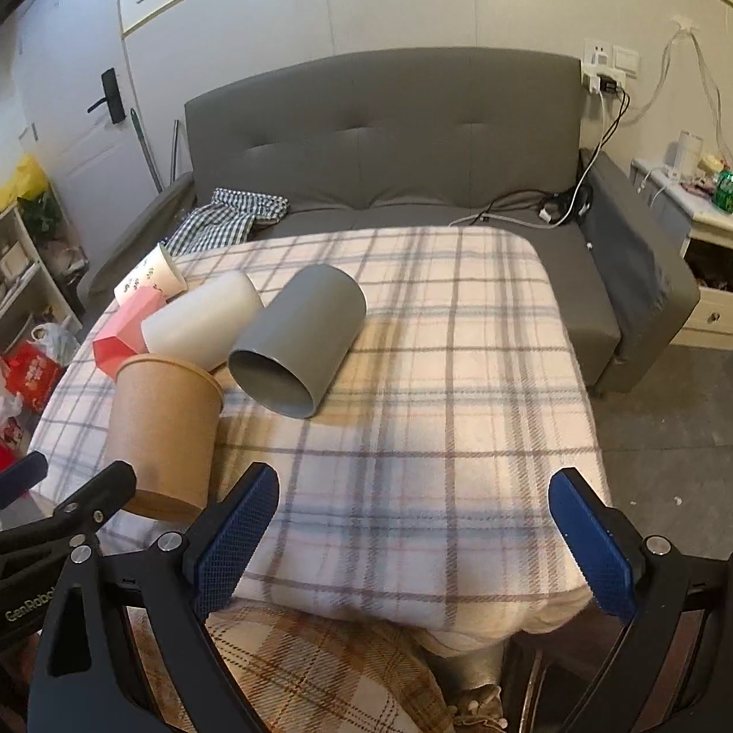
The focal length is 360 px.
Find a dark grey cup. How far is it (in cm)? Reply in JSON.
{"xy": [287, 356], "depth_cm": 20.7}
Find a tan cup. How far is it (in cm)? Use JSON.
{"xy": [168, 403], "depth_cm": 17.6}
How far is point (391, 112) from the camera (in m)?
0.741
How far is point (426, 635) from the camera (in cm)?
20.1
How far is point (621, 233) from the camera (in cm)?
59.8
